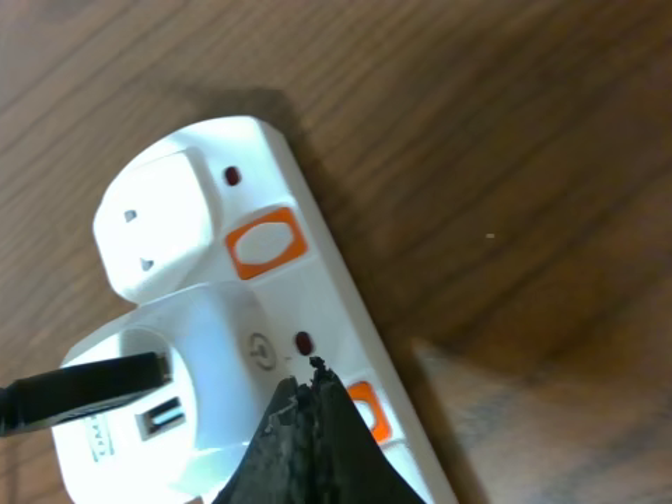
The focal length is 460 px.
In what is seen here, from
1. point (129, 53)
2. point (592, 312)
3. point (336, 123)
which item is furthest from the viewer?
point (129, 53)

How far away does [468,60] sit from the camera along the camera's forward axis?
0.453 feet

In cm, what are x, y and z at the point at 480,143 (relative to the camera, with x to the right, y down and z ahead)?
(4.1, -3.1, 13.5)

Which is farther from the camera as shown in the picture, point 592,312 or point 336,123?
point 336,123

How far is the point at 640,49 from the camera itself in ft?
0.402

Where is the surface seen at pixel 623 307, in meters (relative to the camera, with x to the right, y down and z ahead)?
(0.072, 0.014, 0.120)

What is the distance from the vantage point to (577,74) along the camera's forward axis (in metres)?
0.127

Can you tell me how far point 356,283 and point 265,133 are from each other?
5.5 centimetres

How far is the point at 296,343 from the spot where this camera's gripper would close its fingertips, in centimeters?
3.1

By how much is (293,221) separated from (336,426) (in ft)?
0.231

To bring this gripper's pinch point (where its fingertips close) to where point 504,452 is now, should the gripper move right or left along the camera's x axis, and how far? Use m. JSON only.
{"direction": "right", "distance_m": 0.055}

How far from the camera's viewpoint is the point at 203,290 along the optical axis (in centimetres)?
10.6

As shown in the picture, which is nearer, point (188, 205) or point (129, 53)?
point (188, 205)

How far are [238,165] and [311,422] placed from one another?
0.084 metres

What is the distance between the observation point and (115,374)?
87mm

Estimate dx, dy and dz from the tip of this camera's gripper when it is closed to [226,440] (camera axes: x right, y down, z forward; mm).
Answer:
(-15, 6, 2)

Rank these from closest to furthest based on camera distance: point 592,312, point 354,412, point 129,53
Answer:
point 354,412
point 592,312
point 129,53

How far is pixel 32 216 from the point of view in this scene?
211mm

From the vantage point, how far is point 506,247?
0.131 m

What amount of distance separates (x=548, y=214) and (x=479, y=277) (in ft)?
0.081

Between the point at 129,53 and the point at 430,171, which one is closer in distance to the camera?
the point at 430,171

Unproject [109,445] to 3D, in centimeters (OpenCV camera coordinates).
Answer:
(-5.4, 4.7, 10.4)

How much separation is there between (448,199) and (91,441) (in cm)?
11.6

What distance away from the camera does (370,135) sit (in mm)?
148

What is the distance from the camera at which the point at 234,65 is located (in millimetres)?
170

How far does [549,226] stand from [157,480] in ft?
0.386

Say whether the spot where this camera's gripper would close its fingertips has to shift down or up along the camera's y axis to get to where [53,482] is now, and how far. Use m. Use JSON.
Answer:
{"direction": "down", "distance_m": 0.071}
